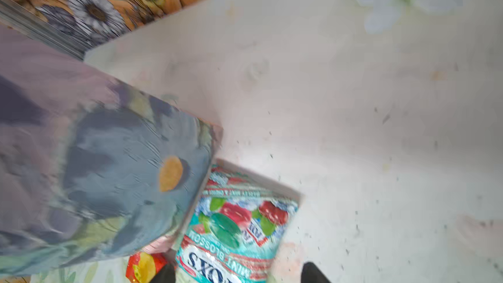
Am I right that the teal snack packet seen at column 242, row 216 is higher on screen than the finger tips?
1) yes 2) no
1) yes
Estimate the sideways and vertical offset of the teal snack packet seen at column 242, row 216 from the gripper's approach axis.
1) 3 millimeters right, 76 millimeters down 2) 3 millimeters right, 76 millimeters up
1) 3 millimeters right, 76 millimeters down
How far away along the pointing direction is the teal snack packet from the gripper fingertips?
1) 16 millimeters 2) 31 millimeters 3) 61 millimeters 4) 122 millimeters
4) 122 millimeters
